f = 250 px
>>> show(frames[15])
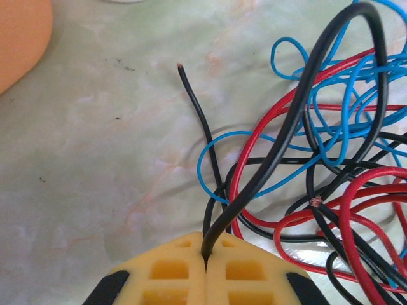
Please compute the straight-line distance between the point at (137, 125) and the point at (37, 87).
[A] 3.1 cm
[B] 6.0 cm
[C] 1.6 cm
B
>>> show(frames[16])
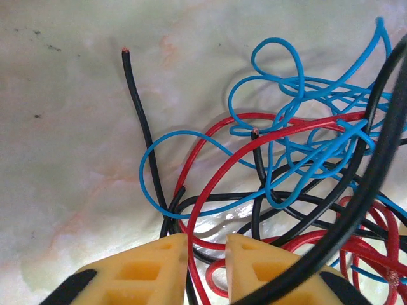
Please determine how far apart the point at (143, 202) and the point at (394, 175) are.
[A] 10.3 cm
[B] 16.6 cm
B
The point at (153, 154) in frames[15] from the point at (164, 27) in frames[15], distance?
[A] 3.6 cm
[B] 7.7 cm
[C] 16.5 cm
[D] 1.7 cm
B
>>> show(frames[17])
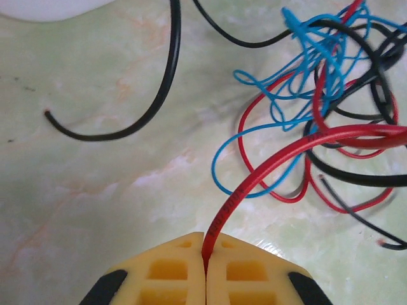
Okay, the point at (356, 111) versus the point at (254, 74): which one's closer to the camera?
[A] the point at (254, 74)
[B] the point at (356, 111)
A
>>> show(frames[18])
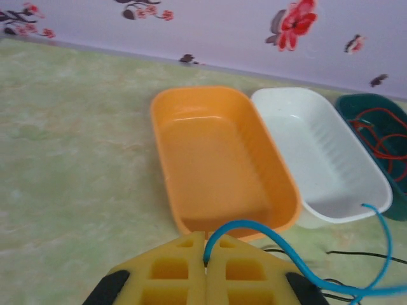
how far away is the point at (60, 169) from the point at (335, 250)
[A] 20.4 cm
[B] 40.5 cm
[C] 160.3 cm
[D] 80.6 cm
B
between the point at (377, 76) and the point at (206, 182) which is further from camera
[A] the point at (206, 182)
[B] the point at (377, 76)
B
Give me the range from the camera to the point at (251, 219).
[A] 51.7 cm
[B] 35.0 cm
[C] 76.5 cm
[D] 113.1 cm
B
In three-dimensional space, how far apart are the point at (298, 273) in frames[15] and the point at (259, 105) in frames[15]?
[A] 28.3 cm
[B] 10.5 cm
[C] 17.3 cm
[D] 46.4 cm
B
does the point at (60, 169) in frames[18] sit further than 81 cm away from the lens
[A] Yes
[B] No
B
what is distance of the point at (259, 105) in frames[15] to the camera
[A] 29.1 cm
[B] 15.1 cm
B
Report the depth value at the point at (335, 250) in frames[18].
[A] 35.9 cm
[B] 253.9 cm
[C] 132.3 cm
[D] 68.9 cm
A
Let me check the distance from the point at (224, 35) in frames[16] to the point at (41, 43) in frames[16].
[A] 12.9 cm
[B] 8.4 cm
B
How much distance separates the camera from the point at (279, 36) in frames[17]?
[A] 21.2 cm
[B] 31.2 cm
A
